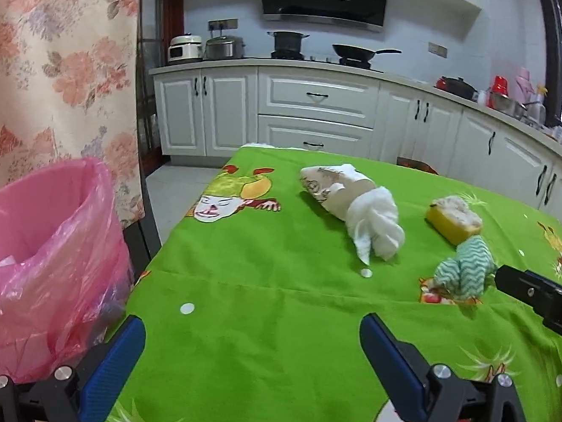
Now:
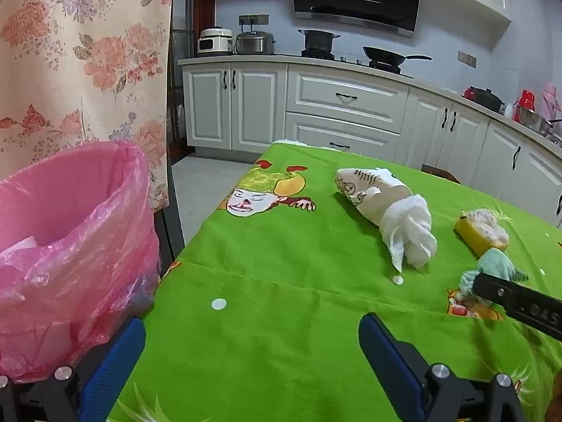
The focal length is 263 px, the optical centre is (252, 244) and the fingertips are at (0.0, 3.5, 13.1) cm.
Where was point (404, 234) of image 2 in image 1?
[369, 226]
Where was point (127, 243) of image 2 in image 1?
[95, 255]
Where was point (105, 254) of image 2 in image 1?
[73, 267]
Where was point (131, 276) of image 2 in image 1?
[102, 287]
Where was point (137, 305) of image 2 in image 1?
[109, 314]
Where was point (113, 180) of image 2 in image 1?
[84, 196]
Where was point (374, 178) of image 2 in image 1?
[337, 174]
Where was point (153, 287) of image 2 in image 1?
[124, 296]
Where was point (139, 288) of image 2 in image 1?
[109, 298]
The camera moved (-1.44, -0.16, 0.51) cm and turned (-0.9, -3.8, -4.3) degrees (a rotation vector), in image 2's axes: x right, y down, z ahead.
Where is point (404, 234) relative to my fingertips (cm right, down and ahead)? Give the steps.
Same point in image 1: (369, 226)
Lens distortion: too large to triangulate
Estimated depth ~ 19.5 cm
Right of the camera ~ 12.8 cm
Down from the camera ~ -0.9 cm
From the fingertips = (right, down, depth) - fingertips = (12.8, -0.9, 19.5) - (0.0, 3.5, 13.1) = (12.8, -4.4, 6.4) cm
Between the fingers? no
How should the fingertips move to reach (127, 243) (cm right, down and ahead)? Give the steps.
Same point in image 1: (95, 255)
Lens distortion: too large to triangulate
Estimated depth ~ 14.3 cm
Right of the camera ~ -7.4 cm
Down from the camera ~ -0.1 cm
From the fingertips = (right, down, depth) - fingertips = (-7.4, -0.1, 14.3) - (0.0, 3.5, 13.1) = (-7.4, -3.6, 1.2) cm
Between the fingers? no
